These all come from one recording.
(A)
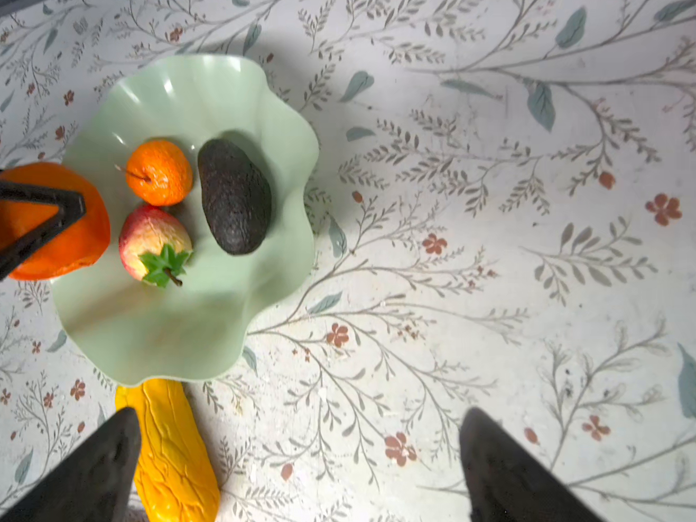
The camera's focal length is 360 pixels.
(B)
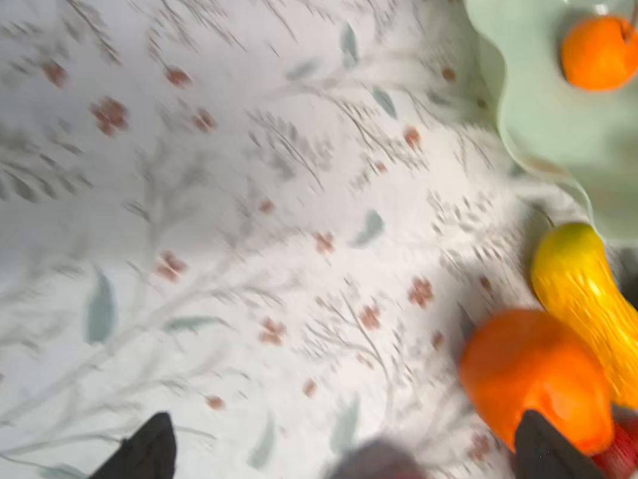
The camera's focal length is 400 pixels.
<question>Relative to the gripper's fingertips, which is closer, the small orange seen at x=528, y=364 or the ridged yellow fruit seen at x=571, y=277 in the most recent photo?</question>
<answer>the small orange</answer>
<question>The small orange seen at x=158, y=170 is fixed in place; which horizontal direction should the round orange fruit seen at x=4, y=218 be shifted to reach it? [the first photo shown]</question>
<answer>right</answer>
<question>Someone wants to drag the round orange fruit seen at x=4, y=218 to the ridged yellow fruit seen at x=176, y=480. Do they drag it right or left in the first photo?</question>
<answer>right</answer>
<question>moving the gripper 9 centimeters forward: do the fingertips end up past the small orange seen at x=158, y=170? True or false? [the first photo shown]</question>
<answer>false</answer>
